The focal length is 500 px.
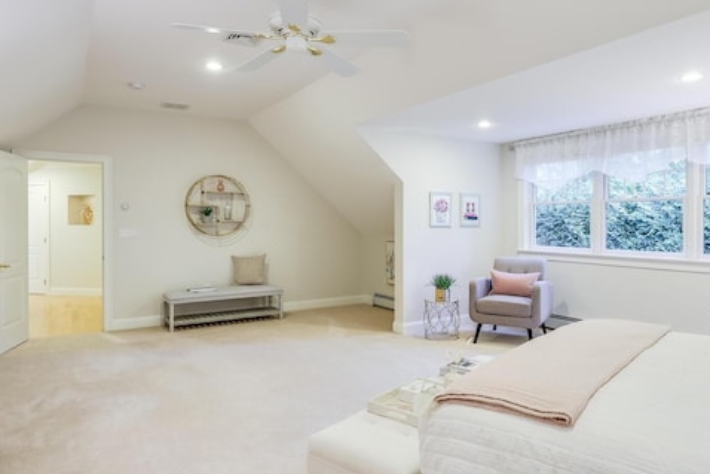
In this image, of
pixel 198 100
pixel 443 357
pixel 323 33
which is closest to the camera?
pixel 323 33

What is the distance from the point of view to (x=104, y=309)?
586 cm

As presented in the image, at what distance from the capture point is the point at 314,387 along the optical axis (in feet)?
12.4

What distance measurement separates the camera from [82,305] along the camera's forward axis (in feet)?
25.3

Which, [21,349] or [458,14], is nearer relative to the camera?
[458,14]

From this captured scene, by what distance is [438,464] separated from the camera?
60.5 inches

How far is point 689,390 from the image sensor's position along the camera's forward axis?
5.25 ft

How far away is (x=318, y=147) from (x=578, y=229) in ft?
10.2

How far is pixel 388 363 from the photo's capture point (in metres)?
4.35

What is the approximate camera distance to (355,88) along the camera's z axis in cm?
444

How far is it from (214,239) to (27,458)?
12.7ft

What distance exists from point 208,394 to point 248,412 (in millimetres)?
512

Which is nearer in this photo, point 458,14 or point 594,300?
point 458,14

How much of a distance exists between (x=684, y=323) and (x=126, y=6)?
4963 mm

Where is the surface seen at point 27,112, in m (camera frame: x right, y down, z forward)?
(-2.82, -1.08, 4.47)

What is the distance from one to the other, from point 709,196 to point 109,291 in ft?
20.4

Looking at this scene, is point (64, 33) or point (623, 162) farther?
point (623, 162)

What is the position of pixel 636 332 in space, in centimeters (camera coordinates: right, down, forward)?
(136, 46, 235)

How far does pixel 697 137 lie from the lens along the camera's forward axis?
4.10 meters

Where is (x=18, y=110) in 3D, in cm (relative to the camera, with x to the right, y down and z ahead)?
(-276, -104, 426)

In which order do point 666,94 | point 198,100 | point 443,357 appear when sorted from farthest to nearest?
point 198,100 → point 443,357 → point 666,94

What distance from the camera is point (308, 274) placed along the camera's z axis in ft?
23.3

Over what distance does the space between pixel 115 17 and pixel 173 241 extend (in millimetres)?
3319
